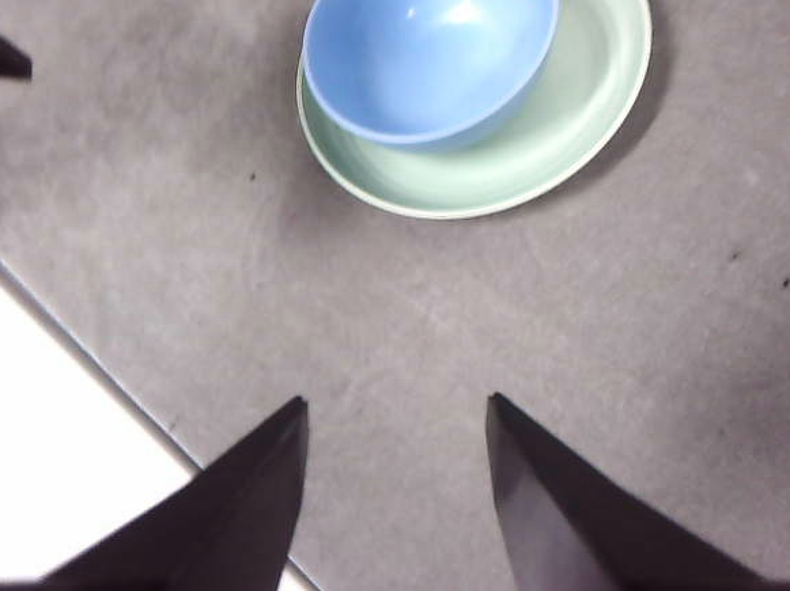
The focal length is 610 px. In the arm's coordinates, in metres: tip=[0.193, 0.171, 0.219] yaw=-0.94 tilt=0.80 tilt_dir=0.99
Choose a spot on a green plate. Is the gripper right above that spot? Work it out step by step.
Green plate: at (590, 80)
Where the gripper would land: (530, 468)
Offset right in the image ≈ 0.049 m
Offset up in the image ≈ 0.202 m
Image right, in the arm's axes = (cos(yaw), sin(yaw)) = (cos(-0.94), sin(-0.94)) = (0.590, -0.808)
Image up, in the arm's axes = (-sin(yaw), cos(yaw)) = (0.808, 0.590)
Move = offset right × image right + offset up × image up = 0.049 × (0.590, -0.808) + 0.202 × (0.808, 0.590) = (0.192, 0.080) m
New position = tip + move = (0.193, 0.171) + (0.192, 0.080) = (0.385, 0.251) m
Distance to move = √(0.192² + 0.080²) = 0.208 m
Lined up (within 0.02 m)? 0.208 ≥ 0.02, so no
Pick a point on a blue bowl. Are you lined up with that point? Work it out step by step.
Blue bowl: at (430, 36)
Where the gripper would land: (530, 468)
Offset right in the image ≈ -0.038 m
Offset up in the image ≈ 0.248 m
Image right, in the arm's axes = (cos(yaw), sin(yaw)) = (cos(-0.94), sin(-0.94)) = (0.590, -0.808)
Image up, in the arm's axes = (-sin(yaw), cos(yaw)) = (0.808, 0.590)
Move = offset right × image right + offset up × image up = -0.038 × (0.590, -0.808) + 0.248 × (0.808, 0.590) = (0.178, 0.177) m
New position = tip + move = (0.193, 0.171) + (0.178, 0.177) = (0.371, 0.348) m
Distance to move = √(0.178² + 0.177²) = 0.251 m
Lined up (within 0.02 m)? 0.251 ≥ 0.02, so no
